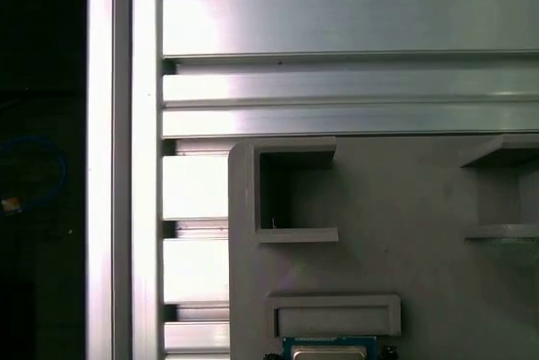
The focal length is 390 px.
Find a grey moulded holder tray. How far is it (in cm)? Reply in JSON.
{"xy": [533, 178], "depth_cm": 16.5}
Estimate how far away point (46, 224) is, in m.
1.04
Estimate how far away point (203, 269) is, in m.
0.18
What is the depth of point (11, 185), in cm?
104.5
